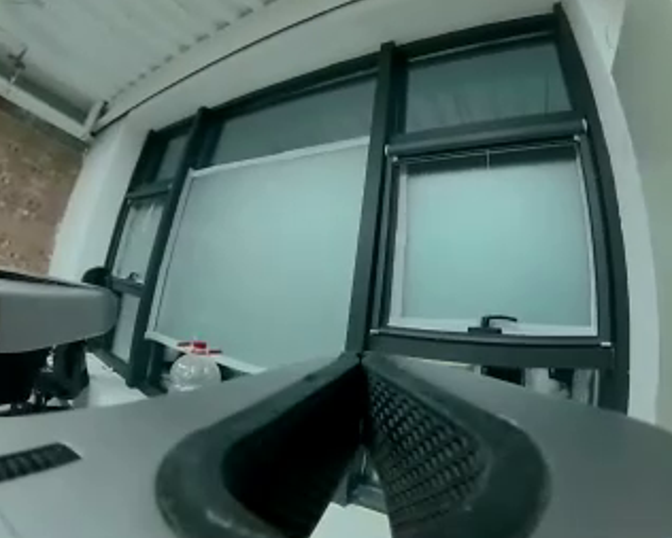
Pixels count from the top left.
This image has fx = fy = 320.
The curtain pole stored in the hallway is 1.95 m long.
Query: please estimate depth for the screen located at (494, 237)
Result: 3.7 ft.
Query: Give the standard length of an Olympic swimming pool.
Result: An Olympic swimming pool is 50 metres long.
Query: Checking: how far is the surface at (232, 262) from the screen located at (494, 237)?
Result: 4.3 ft.
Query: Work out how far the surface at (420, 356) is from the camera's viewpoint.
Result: 3.9 ft.
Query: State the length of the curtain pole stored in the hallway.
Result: The curtain pole is 1.95 m long.
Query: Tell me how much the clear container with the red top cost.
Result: Can't tell from the photo.
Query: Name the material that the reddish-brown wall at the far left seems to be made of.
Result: Brick.
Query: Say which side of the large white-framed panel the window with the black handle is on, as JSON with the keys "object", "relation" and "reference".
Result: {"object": "window with the black handle", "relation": "to the right of", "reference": "large white-framed panel"}
